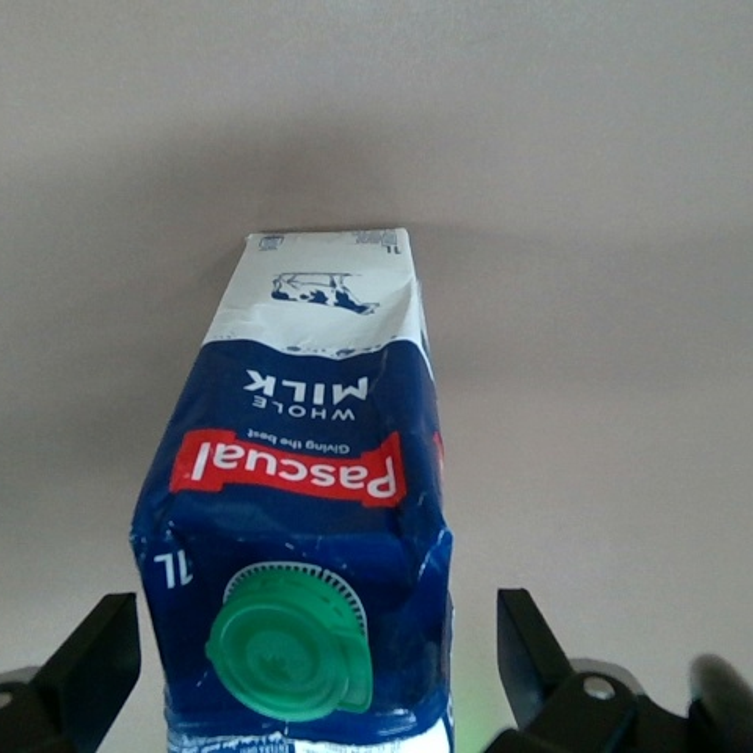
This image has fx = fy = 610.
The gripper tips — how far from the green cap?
0.045 m
